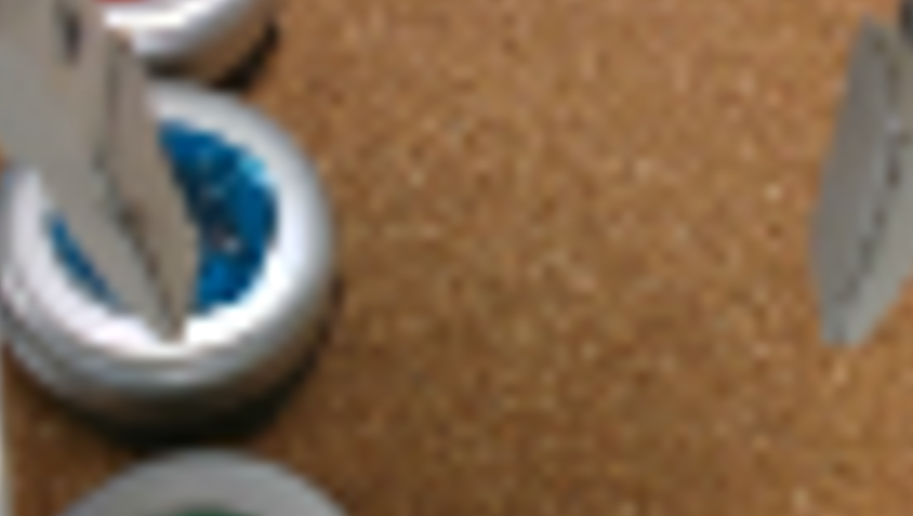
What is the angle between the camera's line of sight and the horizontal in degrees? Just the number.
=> 64
